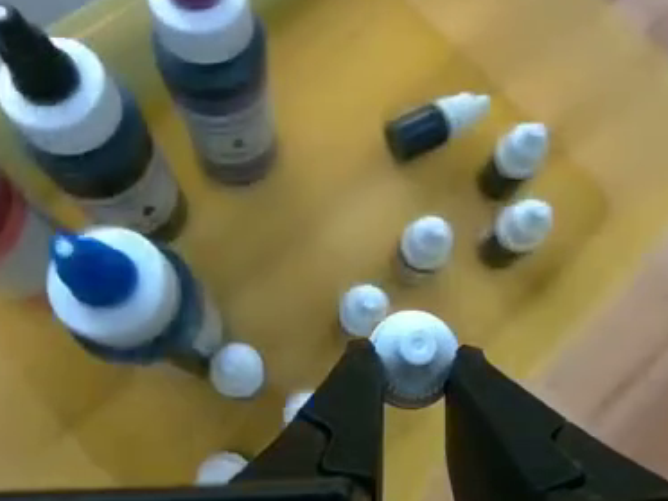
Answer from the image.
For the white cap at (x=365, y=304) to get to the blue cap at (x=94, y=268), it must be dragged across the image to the left.
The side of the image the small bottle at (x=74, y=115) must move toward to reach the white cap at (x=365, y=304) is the right.
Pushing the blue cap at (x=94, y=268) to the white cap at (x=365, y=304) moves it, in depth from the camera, farther
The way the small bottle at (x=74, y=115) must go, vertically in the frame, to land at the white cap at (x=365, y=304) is down.
